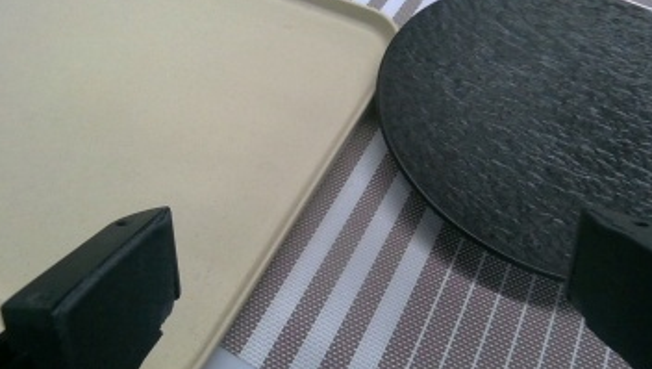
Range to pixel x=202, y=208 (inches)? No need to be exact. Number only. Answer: 9
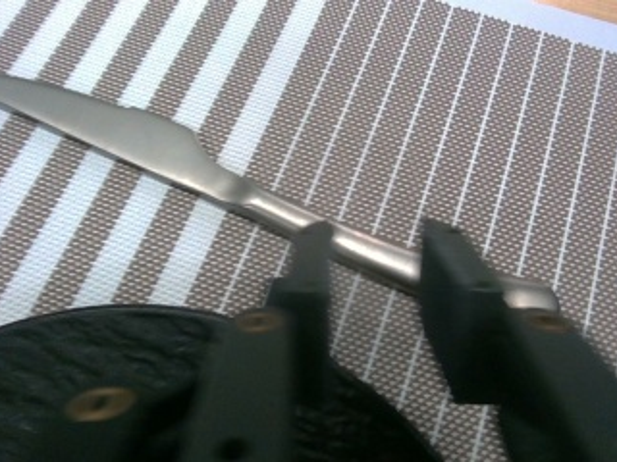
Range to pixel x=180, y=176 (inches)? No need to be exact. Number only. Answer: 6
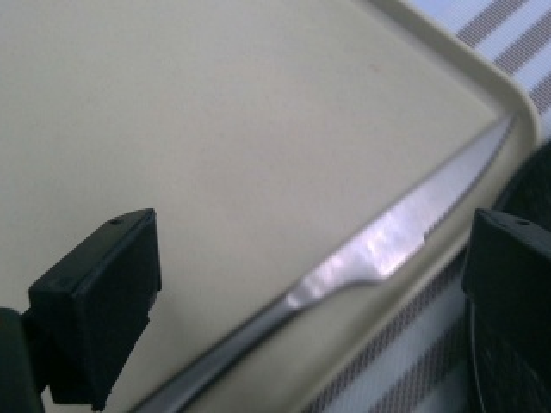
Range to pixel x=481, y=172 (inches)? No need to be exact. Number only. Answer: 7
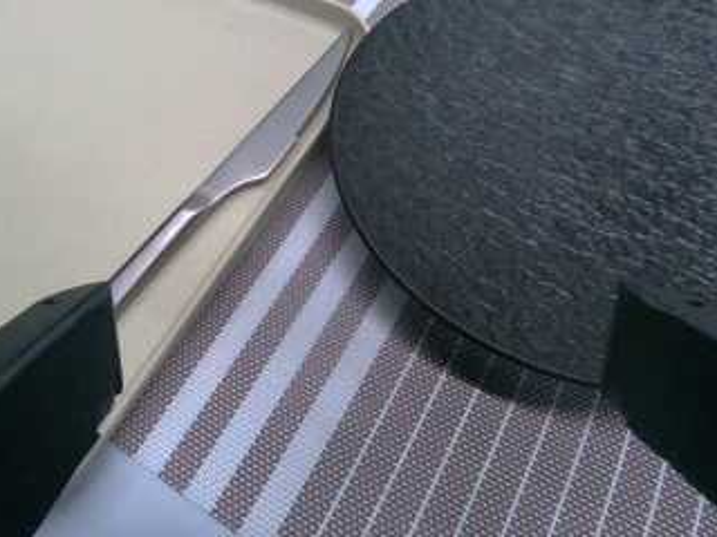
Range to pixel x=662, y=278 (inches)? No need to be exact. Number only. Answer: 8
